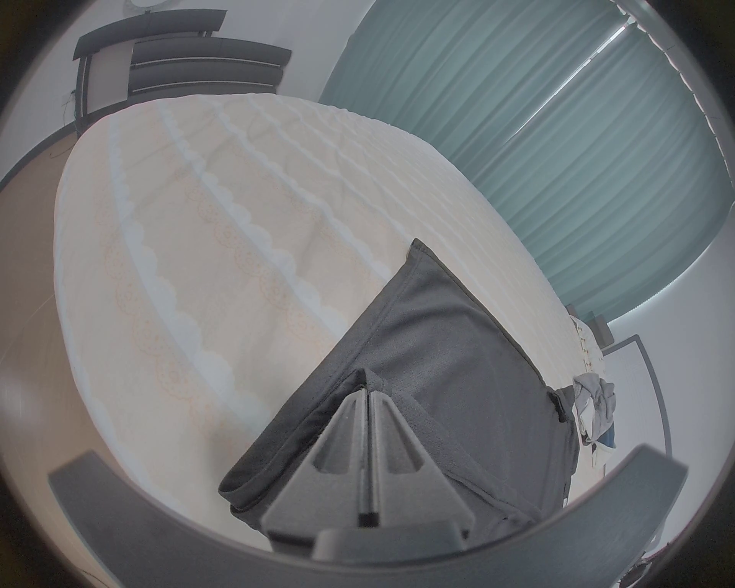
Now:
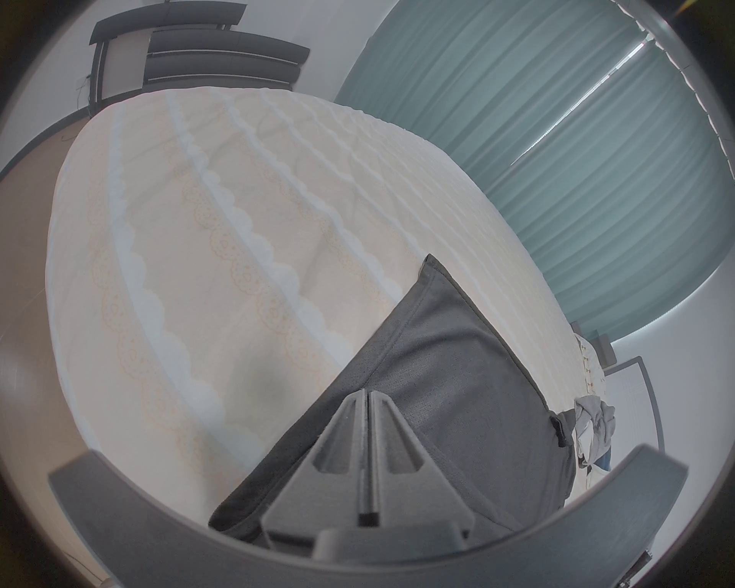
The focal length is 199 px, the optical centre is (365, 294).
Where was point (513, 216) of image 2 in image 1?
[504, 202]
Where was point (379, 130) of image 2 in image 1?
[364, 127]
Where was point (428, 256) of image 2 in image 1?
[415, 240]
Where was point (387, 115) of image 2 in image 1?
[372, 111]
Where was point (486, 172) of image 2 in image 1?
[474, 161]
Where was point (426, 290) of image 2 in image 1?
[414, 270]
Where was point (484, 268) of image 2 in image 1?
[471, 251]
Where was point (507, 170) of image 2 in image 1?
[494, 158]
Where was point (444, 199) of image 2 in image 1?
[430, 188]
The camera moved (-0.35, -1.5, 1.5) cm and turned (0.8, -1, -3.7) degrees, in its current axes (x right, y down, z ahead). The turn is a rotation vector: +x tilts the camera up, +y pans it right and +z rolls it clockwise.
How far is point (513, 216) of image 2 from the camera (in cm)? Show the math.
Same point in image 1: (504, 202)
Lens distortion: too large to triangulate
Estimated depth ≈ 112.6 cm
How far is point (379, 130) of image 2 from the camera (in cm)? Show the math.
Same point in image 1: (364, 127)
Lens distortion: too large to triangulate
Estimated depth ≈ 44.7 cm
